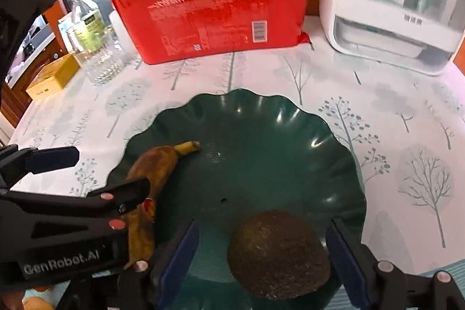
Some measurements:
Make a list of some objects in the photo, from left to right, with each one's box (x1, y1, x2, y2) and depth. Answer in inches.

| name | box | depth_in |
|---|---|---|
| clear glass cup | [74, 27, 132, 85] | 12.0 |
| dark brown avocado | [227, 210, 330, 300] | 4.8 |

